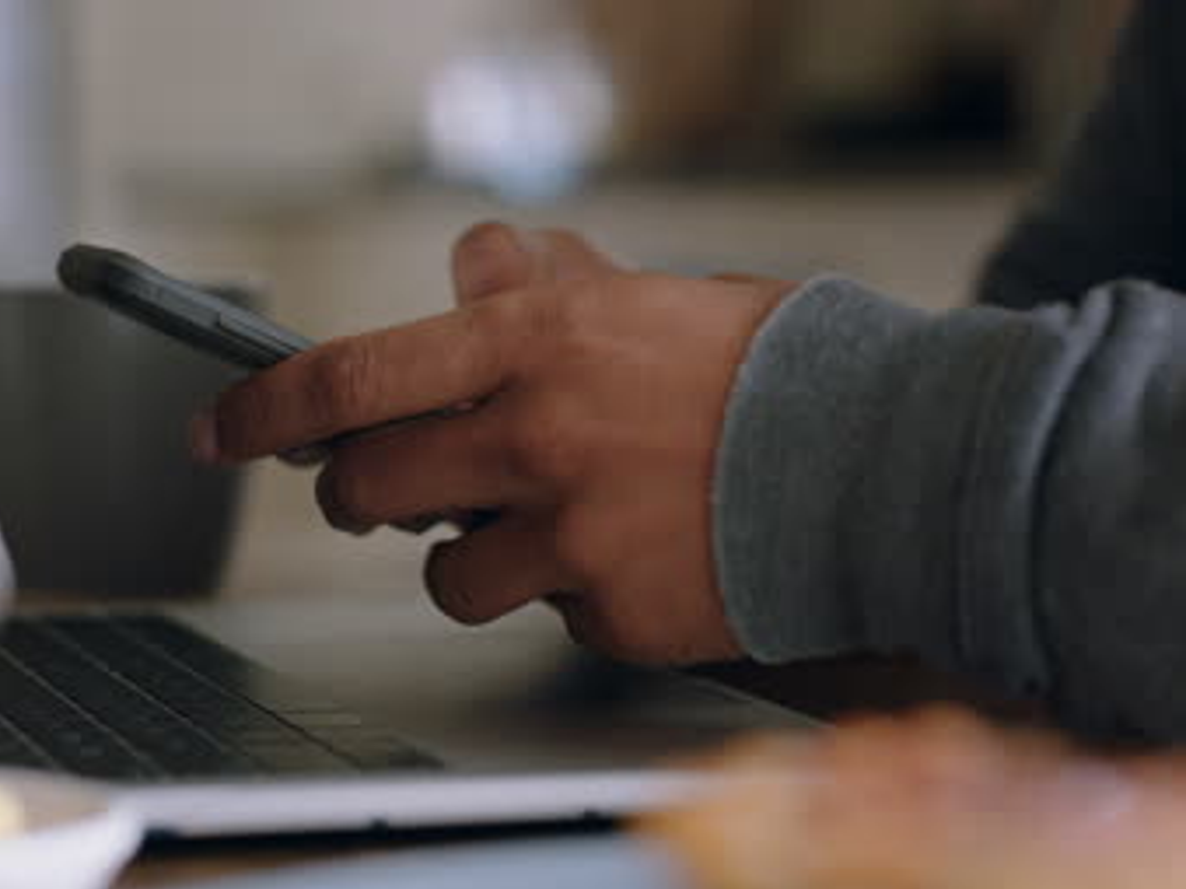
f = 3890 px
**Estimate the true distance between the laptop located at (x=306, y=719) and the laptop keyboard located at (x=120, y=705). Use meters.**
0.050 metres.

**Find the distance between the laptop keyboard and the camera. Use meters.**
1.025 metres.

